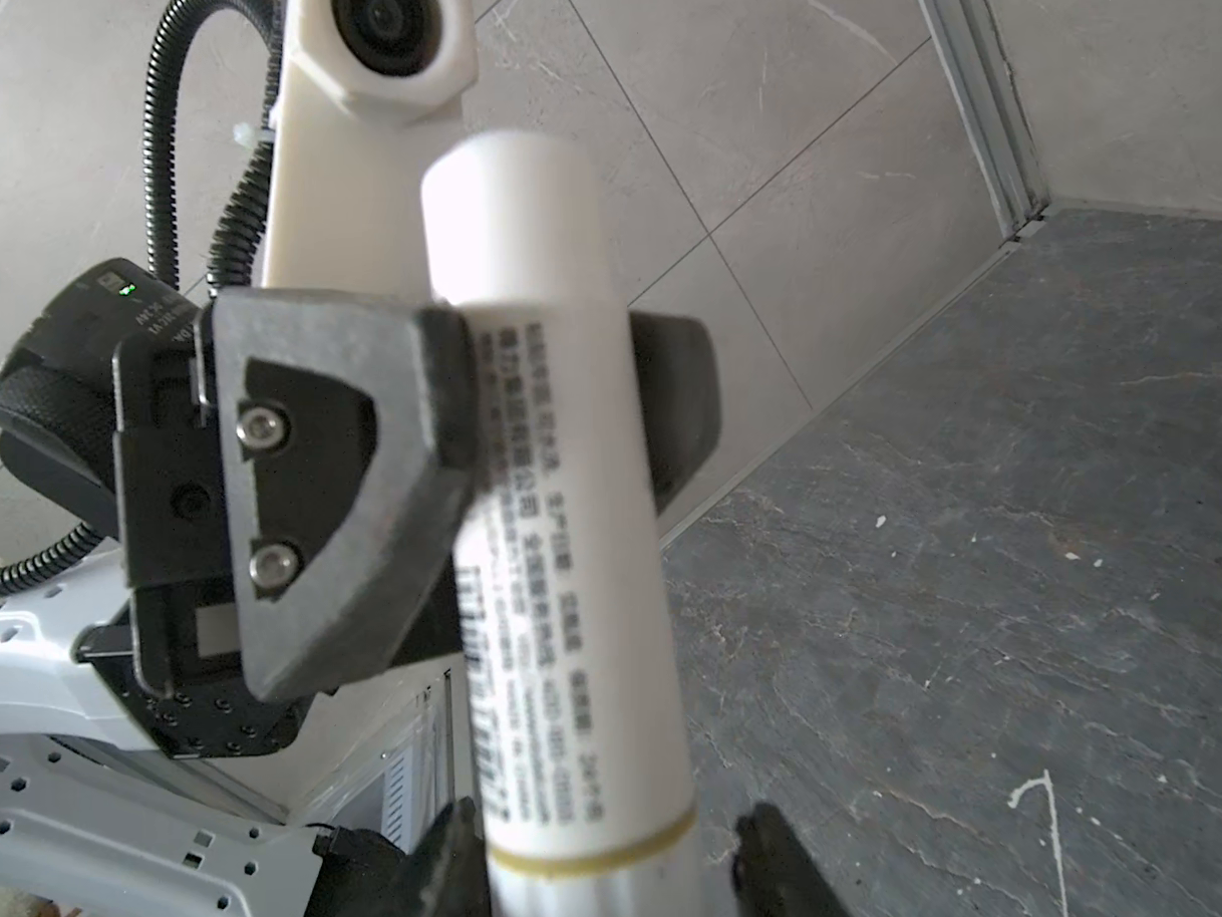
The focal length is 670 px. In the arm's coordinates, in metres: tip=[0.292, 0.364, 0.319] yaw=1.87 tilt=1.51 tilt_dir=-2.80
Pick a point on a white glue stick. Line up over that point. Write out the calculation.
White glue stick: pixel (587, 794)
Going straight down, the gripper lands at: (601, 832)
Offset right in the picture ≈ 0.014 m, ignoring height (the point only appears left of the landing spot because of the viewpoint)
Offset up in the picture ≈ -0.013 m, ignoring height (the point only appears above the landing spot because of the viewpoint)
Picture right, in the arm's axes = (cos(yaw), sin(yaw)) = (cos(1.87), sin(1.87)) = (-0.295, 0.956)
Picture up, in the arm's axes = (-sin(yaw), cos(yaw)) = (-0.956, -0.295)
Move = offset right * picture right + offset up * picture up = 0.014 * (-0.295, 0.956) + (-0.013) * (-0.956, -0.295) = (0.008, 0.017) m
New position = tip + move = (0.292, 0.364) + (0.008, 0.017) = (0.300, 0.381) m
Length of the move = sqrt(0.008^2 + 0.017^2) = 0.019 m
Lined up to begin with (within 0.02 m)? 0.019 < 0.02, so yes
